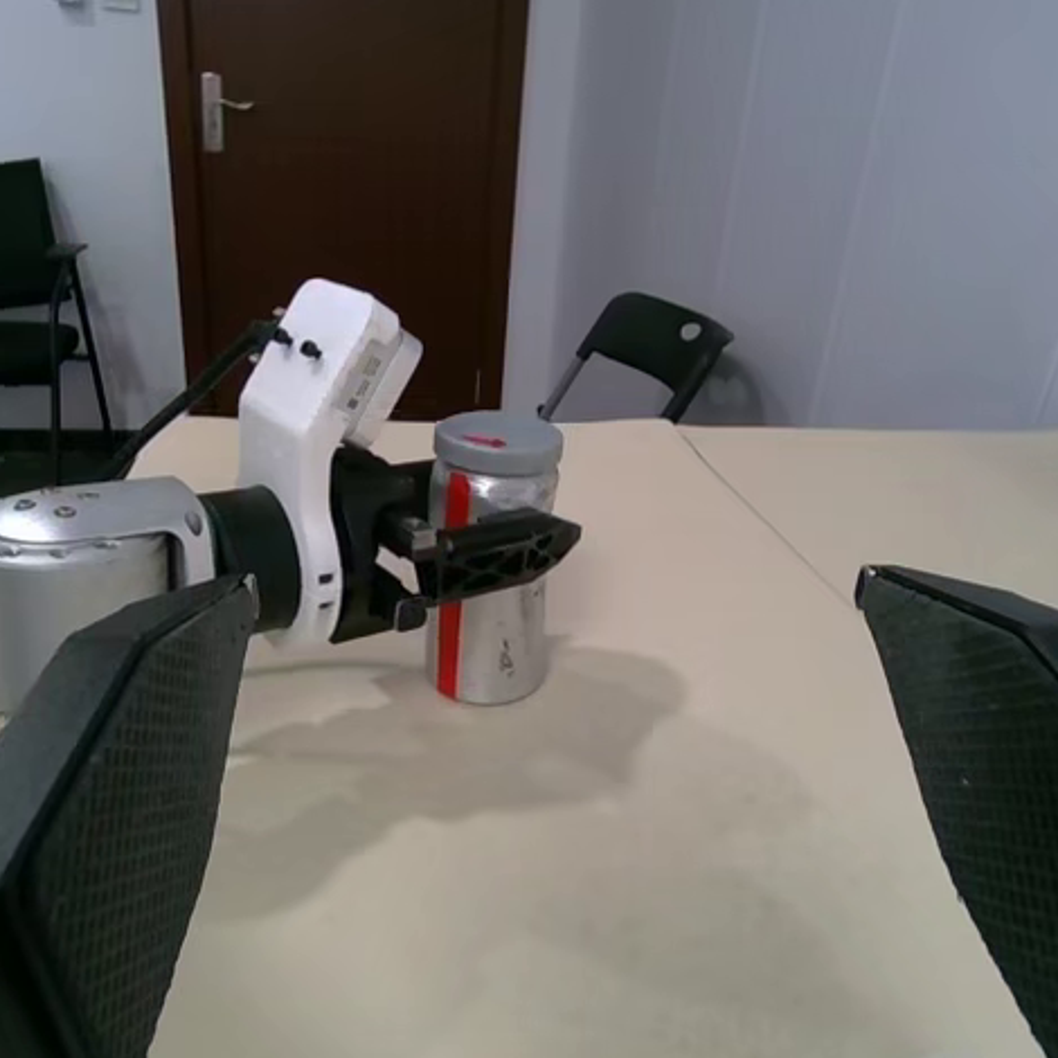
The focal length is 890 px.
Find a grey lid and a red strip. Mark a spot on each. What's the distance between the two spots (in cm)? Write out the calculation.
Grey lid: at (496, 442), depth ≈ 32.2 cm
Red strip: at (455, 507), depth ≈ 32.2 cm
Difference across the image ≈ 2.8 cm
Depth difference = 32.2 − 32.2 = 0.0 cm
Distance = √(difference across the image² + depth difference²) = √(2.8² + 0.0²) = 2.8 cm
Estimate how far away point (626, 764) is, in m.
0.32
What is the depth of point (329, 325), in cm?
27.1
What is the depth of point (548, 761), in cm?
32.2
